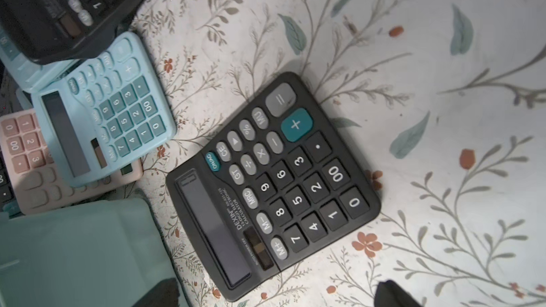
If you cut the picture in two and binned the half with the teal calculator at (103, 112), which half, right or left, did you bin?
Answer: left
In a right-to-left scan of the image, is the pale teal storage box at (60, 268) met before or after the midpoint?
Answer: after
